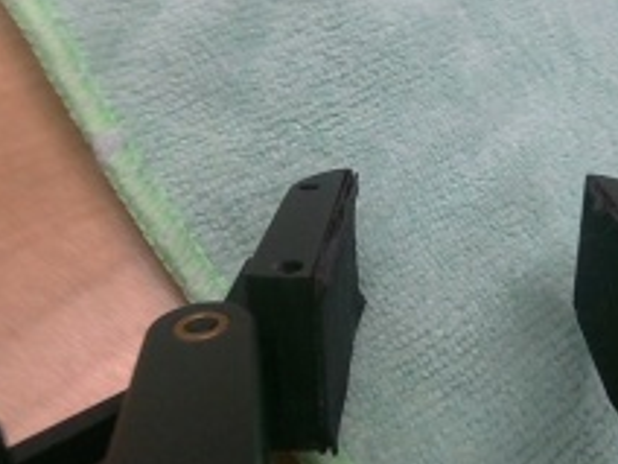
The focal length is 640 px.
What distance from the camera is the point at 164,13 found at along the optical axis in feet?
0.420

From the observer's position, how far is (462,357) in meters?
0.096

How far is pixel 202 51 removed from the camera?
0.407ft

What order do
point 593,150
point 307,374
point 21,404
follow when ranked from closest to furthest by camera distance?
point 307,374 < point 21,404 < point 593,150

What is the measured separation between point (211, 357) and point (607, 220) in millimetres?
56

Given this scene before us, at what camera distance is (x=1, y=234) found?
0.109m

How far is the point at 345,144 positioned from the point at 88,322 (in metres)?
0.049

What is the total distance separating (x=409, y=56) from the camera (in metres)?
0.123

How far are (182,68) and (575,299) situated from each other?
82 millimetres

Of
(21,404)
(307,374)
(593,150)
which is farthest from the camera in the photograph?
(593,150)

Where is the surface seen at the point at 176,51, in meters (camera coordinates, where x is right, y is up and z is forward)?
(-0.024, 0.034, 0.125)

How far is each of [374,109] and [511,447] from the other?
0.062m

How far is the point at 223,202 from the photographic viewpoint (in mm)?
102

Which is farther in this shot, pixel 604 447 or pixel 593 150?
pixel 593 150

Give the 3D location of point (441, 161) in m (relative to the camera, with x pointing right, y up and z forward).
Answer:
(0.024, 0.013, 0.112)

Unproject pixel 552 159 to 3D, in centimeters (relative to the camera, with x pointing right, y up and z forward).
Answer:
(4.7, 1.4, 11.8)

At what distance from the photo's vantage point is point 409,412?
0.302ft

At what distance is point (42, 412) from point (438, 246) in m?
0.064

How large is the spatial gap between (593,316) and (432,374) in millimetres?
26

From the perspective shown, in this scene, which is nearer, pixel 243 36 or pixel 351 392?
pixel 351 392

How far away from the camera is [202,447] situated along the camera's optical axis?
0.191ft

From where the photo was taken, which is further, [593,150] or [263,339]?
[593,150]

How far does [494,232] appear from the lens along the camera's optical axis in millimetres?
106
